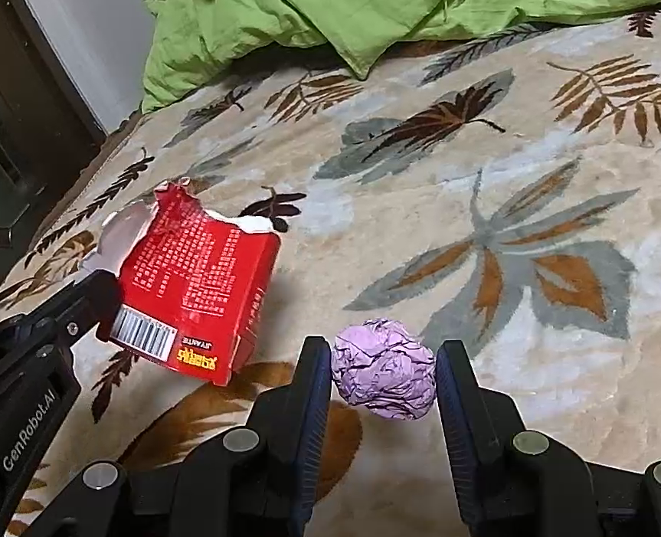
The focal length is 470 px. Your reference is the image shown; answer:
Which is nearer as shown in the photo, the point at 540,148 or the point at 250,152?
the point at 540,148

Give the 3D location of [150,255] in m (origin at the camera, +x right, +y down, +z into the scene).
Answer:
(-0.085, -0.005, 0.211)

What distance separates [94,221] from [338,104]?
1.107 feet

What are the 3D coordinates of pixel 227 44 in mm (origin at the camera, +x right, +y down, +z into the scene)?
(-144, -292, 565)

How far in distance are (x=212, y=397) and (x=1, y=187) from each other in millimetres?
944

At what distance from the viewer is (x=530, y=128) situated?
0.32m

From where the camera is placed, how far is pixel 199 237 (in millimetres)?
225

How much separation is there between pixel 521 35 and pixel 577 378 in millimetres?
410

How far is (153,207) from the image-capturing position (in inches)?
8.46

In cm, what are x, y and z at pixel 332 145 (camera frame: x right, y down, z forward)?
(0.1, -11.0, 41.2)

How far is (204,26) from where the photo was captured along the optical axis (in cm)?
58.9

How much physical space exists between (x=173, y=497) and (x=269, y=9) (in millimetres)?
566

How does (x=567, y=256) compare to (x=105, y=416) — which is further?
(x=105, y=416)

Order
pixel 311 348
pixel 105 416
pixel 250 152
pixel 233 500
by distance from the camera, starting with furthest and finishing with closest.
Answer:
pixel 250 152 → pixel 105 416 → pixel 311 348 → pixel 233 500

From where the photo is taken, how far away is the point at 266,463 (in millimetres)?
82

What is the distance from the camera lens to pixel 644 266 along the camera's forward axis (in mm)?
199

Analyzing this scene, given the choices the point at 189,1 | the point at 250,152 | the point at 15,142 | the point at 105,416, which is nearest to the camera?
the point at 105,416

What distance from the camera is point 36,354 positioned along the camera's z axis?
5.16 inches

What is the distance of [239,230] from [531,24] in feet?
1.44

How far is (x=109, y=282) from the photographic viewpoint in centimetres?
19.4

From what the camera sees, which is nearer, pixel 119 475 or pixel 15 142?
pixel 119 475

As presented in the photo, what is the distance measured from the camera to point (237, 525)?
0.07 m
